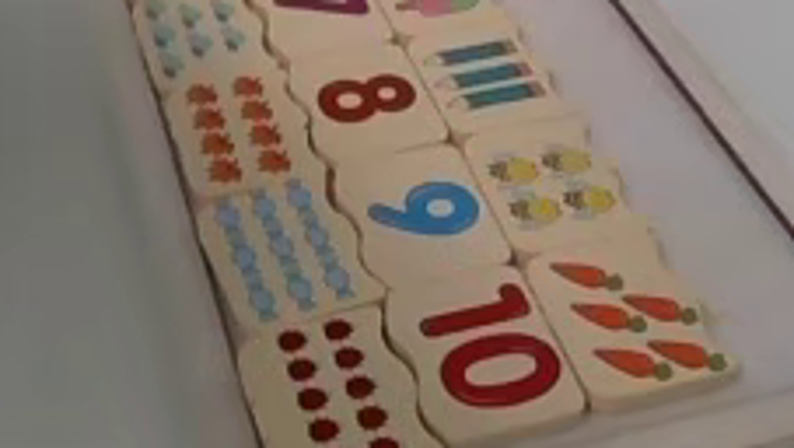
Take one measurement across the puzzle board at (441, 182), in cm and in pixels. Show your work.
True size ~ 13.0 cm
Opposite edges: (145, 263), (729, 105)
Apparent size = sqrt((729 - 145)**2 + (263 - 105)**2) = 605 px
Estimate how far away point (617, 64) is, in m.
0.308
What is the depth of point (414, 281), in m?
0.256
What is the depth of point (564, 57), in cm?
31.0
